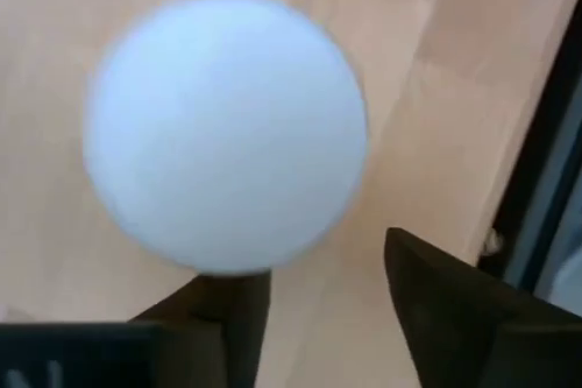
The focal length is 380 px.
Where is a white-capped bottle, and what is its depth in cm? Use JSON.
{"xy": [225, 132], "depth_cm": 5.3}
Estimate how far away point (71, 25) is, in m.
0.119
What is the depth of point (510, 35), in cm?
13.0
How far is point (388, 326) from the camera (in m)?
0.129
